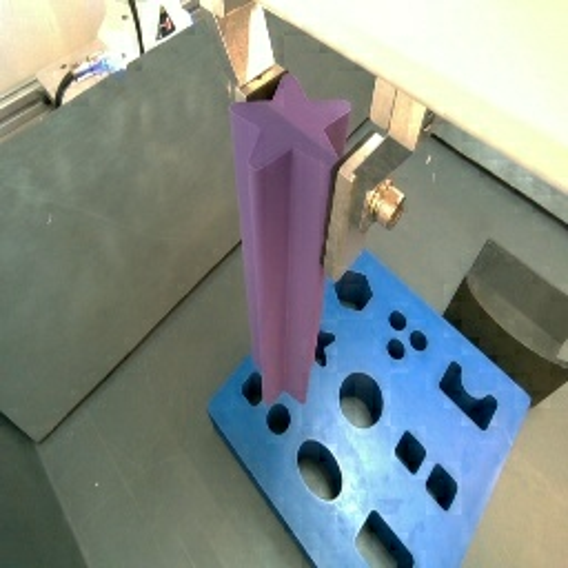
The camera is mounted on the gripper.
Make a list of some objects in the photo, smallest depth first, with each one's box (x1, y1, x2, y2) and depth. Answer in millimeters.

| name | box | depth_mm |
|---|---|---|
| blue board with holes | [209, 253, 530, 568] | 339 |
| dark gray block | [444, 242, 568, 406] | 408 |

